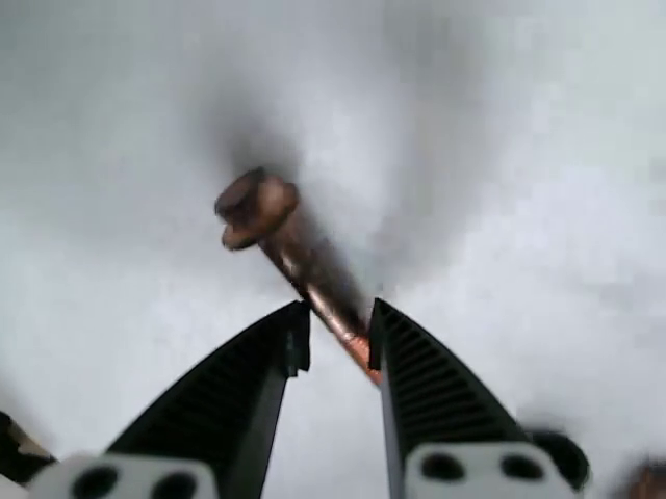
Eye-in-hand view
Query: How far is the spot at (x=582, y=396) from where the picture was taken? Reply in plain English.
Result: The depth of the spot at (x=582, y=396) is 0.131 m.
Query: i need the depth for the spot at (x=309, y=173)
Reply in plain English.
Result: The spot at (x=309, y=173) is at a depth of 0.111 m.
Query: The spot at (x=300, y=184) closer than 0.2 m to the lens?
Result: Yes.
Query: Going by depth from the camera, is the spot at (x=464, y=95) the nearer one relative to the spot at (x=224, y=168)?
Result: Yes.
Query: I need to know if the spot at (x=118, y=98) is closer than 0.2 m to the camera.
Result: Yes.
Query: How far does the spot at (x=567, y=235) lie from the point of view of this shot? Reply in plain English.
Result: From the viewpoint of this photo, the spot at (x=567, y=235) is 0.105 m away.
Query: Any idea how far the spot at (x=582, y=396) is from the spot at (x=300, y=184)? Reply in plain English.
Result: distance from the spot at (x=582, y=396) to the spot at (x=300, y=184) is roughly 0.097 m
Query: Tell me the distance between the spot at (x=118, y=98) and the spot at (x=464, y=95). Reply in plain English.
Result: The segment joining the spot at (x=118, y=98) and the spot at (x=464, y=95) has a length of 0.080 m.
